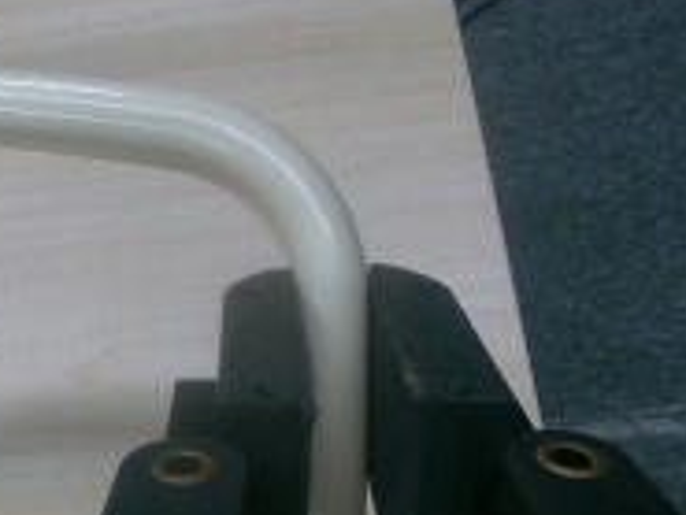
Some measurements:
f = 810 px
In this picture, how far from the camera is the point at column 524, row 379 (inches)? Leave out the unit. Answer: 9.0
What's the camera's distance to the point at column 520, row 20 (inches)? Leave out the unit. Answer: 39.4
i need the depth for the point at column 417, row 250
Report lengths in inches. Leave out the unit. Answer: 9.5
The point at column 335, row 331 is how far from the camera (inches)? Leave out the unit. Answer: 3.7
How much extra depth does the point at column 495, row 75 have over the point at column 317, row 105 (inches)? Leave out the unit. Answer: 28.4
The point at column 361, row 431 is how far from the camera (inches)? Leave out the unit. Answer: 3.7
